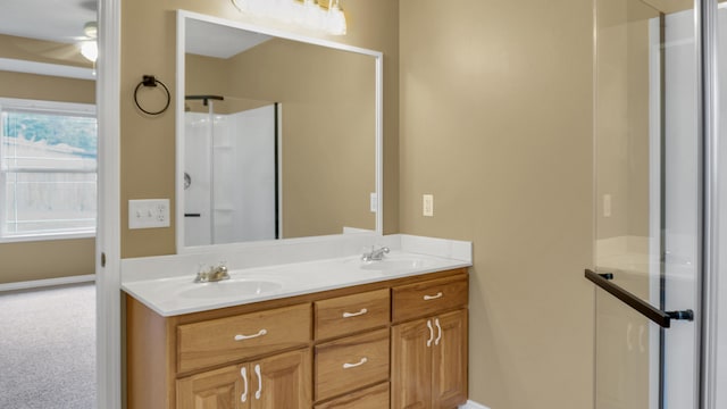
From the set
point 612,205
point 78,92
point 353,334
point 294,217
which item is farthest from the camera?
point 78,92

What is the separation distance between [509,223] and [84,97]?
5772 mm

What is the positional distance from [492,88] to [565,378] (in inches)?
55.0

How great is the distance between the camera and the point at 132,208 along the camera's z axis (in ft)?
6.58

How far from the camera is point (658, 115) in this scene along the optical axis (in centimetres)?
124

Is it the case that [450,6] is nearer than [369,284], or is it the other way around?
[369,284]

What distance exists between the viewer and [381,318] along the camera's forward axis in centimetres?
216

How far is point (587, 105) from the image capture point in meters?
2.03

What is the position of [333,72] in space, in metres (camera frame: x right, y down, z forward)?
(-0.17, -0.73, 2.68)

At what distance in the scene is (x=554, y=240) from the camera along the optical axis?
2172 millimetres

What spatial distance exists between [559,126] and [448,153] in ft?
2.10

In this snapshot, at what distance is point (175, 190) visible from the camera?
6.95 ft

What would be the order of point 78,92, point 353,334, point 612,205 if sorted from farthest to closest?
1. point 78,92
2. point 353,334
3. point 612,205

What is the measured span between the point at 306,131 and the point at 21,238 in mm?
4836

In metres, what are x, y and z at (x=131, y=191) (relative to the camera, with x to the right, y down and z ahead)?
(-0.96, -0.05, 2.01)

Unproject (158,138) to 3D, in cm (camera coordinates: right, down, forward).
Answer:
(-88, -28, 208)

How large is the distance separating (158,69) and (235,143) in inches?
18.7

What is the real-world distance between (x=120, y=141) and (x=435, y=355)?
1.72 metres

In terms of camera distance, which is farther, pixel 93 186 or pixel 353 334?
pixel 93 186

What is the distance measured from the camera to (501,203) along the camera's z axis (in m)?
2.38

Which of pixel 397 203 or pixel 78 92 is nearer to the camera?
pixel 397 203

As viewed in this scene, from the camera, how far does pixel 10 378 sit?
3139mm

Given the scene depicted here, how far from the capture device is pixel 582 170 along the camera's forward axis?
2.06 m
